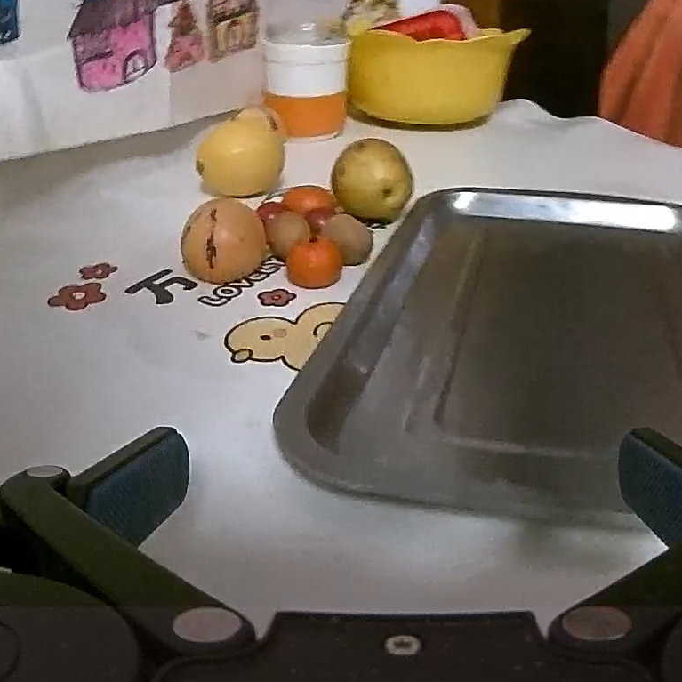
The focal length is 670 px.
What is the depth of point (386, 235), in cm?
41.0
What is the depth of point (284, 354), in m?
0.280
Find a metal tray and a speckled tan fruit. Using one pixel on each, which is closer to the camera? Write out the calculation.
Metal tray: pixel (486, 368), depth: about 27.8 cm
Speckled tan fruit: pixel (225, 240), depth: about 32.5 cm
Compare the depths: 27.8 < 32.5
Closer to the camera: metal tray
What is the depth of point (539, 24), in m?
0.904
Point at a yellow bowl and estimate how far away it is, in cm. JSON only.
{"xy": [403, 79], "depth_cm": 62.0}
